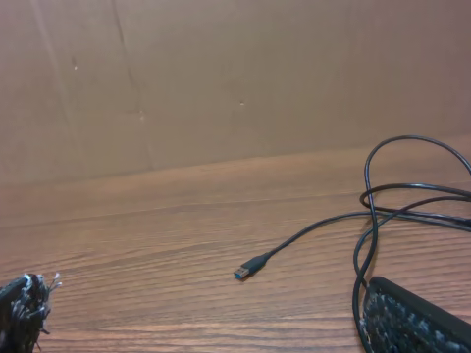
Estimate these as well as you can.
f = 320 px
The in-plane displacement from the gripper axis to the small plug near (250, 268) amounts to 2 inches to the right and 7 inches down.
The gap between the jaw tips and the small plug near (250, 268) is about 11 inches.
